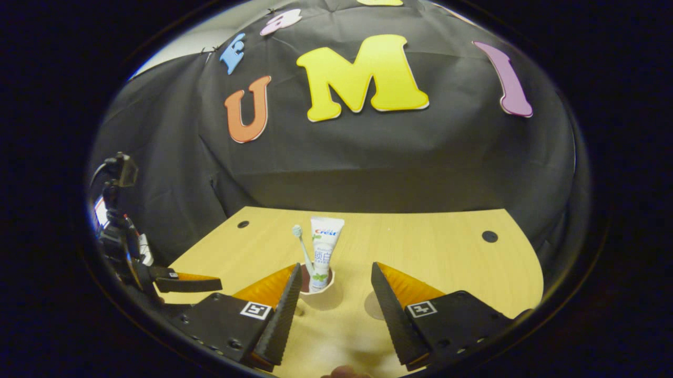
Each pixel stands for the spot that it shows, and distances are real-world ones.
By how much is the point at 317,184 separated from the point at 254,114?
1.365ft

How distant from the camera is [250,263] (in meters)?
0.38

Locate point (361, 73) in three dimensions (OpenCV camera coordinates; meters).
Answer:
(0.064, -0.377, 0.347)

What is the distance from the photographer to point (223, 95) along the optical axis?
55.4 cm

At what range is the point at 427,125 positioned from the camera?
356 millimetres

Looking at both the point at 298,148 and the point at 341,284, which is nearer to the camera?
the point at 341,284

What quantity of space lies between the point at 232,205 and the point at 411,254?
0.95 m

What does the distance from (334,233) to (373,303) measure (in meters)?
0.18

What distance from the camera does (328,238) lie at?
0.754 feet

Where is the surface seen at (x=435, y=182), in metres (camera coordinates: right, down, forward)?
(0.279, -0.038, 0.421)

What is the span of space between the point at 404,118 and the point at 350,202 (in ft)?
1.12

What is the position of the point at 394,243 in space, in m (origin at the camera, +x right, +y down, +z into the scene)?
(0.143, 0.144, 0.394)

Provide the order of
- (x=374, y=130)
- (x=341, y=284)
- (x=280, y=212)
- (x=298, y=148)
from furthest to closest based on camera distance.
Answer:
(x=280, y=212) > (x=298, y=148) > (x=374, y=130) > (x=341, y=284)

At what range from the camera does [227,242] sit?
19.14 inches

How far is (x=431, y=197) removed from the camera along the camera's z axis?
447mm

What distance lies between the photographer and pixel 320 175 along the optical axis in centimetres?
54.7

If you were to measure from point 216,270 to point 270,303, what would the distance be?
17.92 inches

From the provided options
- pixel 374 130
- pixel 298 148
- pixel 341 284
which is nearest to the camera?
pixel 341 284

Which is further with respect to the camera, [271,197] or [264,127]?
[271,197]

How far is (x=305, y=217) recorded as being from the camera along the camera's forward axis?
1.914 feet

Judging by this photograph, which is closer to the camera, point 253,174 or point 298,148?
point 298,148

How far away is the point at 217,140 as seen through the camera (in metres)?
0.68

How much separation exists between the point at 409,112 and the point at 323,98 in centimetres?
25.3
